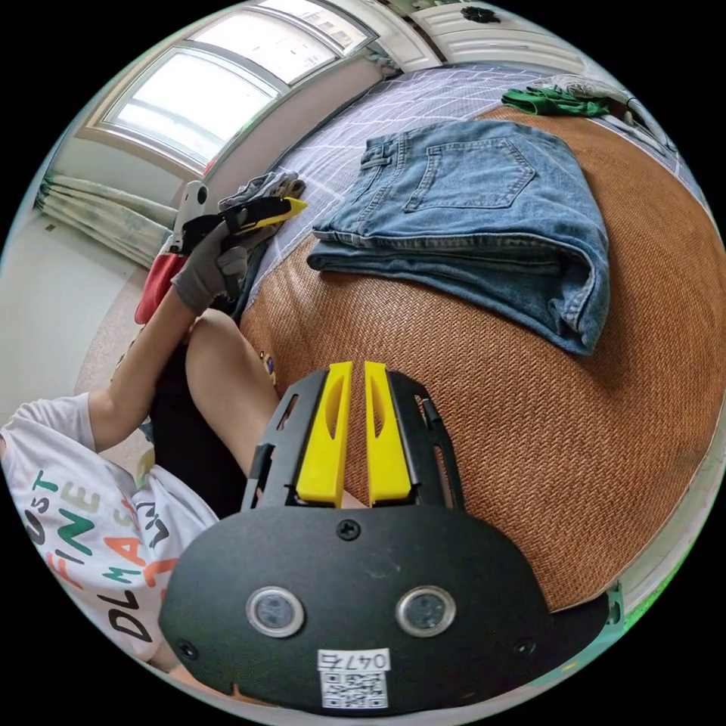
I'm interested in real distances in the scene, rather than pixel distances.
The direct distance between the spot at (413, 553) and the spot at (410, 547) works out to 0.002 meters.
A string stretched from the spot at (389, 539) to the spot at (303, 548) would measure 0.021 meters.
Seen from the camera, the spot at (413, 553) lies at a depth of 0.039 meters.
